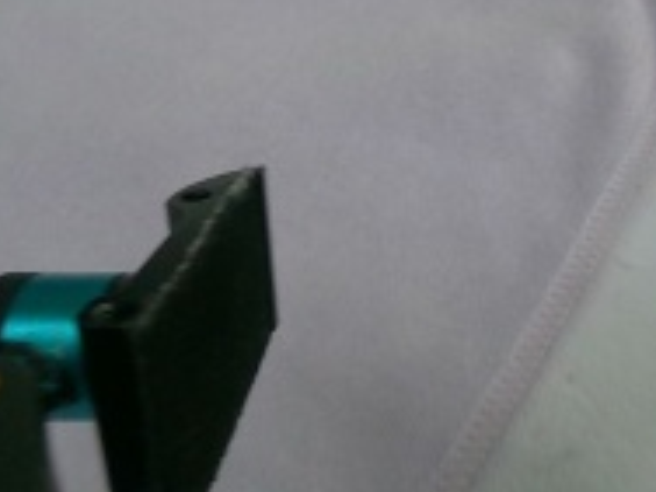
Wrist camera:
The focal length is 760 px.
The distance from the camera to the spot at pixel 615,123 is 192 mm.
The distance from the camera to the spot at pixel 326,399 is 167 mm.
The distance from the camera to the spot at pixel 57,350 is 80 mm.
